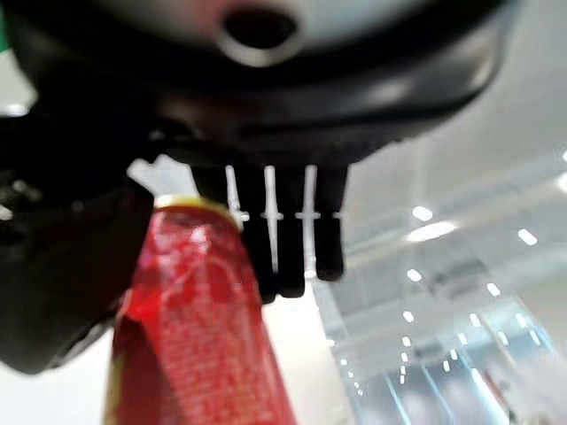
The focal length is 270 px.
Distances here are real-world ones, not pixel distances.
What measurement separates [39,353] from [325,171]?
0.09 m

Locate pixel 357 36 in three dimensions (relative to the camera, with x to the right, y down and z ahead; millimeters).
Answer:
(12, -31, 44)

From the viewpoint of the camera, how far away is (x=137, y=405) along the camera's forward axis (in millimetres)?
64

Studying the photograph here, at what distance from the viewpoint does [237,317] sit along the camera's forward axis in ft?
0.26

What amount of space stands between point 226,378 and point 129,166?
0.06 metres

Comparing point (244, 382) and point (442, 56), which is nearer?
point (442, 56)

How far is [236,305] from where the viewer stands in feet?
0.27

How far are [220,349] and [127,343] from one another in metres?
0.03

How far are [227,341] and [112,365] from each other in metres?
0.03

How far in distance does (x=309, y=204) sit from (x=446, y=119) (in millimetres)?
60

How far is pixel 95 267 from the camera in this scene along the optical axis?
0.06m

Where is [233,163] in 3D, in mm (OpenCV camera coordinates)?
(-14, -17, 75)

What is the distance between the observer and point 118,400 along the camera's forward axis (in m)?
0.07

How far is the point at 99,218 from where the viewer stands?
6.0 centimetres

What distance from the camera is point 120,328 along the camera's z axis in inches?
2.99

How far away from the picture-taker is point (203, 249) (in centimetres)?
8.5

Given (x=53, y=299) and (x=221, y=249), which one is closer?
(x=53, y=299)

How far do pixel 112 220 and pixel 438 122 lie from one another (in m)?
0.08

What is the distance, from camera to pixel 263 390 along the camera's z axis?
73 millimetres

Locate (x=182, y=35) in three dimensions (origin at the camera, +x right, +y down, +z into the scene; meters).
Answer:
(-0.017, -0.032, 0.046)
